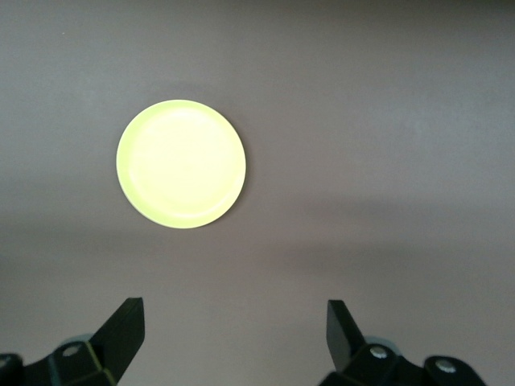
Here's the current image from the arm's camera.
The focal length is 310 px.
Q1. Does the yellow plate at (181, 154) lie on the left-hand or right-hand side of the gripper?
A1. Left.

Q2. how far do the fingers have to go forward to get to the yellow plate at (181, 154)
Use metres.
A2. 0.306 metres.

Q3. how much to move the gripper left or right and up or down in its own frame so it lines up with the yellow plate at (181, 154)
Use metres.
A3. Left 0.101 metres, up 0.083 metres.

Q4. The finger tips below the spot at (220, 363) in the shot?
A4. No.

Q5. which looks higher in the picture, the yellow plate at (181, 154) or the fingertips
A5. The yellow plate at (181, 154).

